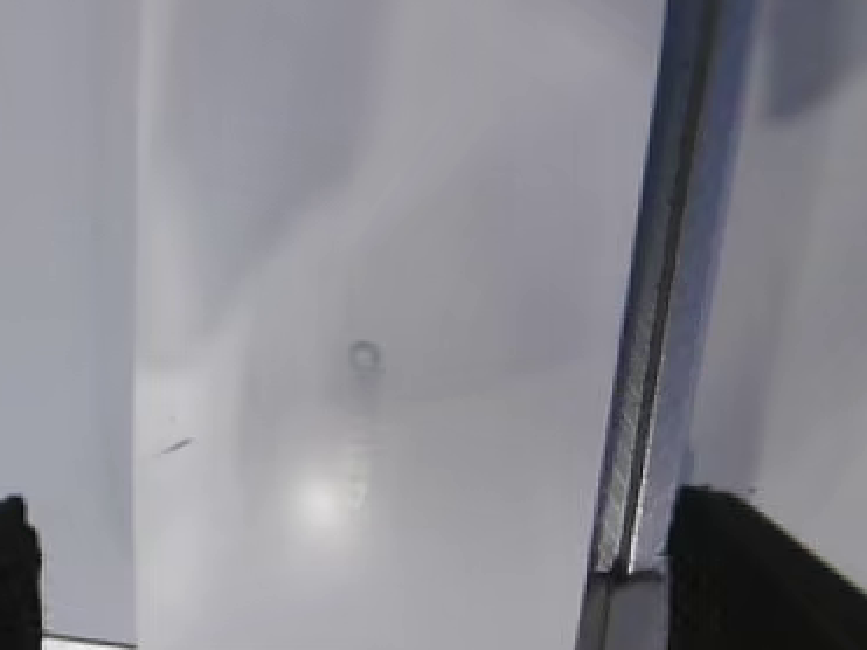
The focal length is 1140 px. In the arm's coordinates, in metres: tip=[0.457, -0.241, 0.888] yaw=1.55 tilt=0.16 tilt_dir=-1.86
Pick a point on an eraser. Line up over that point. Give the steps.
Eraser: at (389, 323)
Spot straight below the gripper: (375, 449)
Error right in the picture ≈ 0.002 m
Error up in the picture ≈ 0.017 m
Picture right, in the arm's axes = (cos(yaw), sin(yaw)) = (cos(1.55), sin(1.55)) = (0.021, 1.000)
Picture up, in the arm's axes = (-sin(yaw), cos(yaw)) = (-1.000, 0.021)
Move = error right * picture right + error up * picture up = 0.002 * (0.021, 1.000) + 0.017 * (-1.000, 0.021) = (-0.017, 0.002) m
Goal = tip + move = (0.457, -0.241) + (-0.017, 0.002) = (0.440, -0.239) m
Length of the move = sqrt((-0.017)^2 + 0.002^2) = 0.017 m
Lined up before the move (within 0.02 m)? 0.017 < 0.02, so yes
